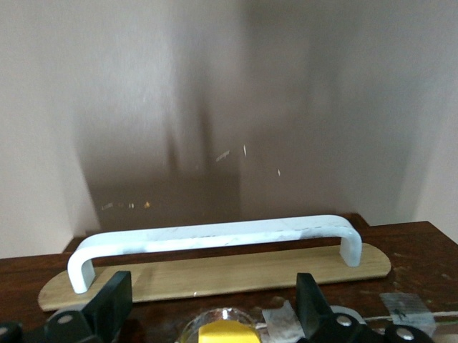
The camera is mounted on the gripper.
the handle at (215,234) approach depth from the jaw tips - 7 millimeters
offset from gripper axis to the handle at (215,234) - right 1 millimeter, then up 25 millimeters
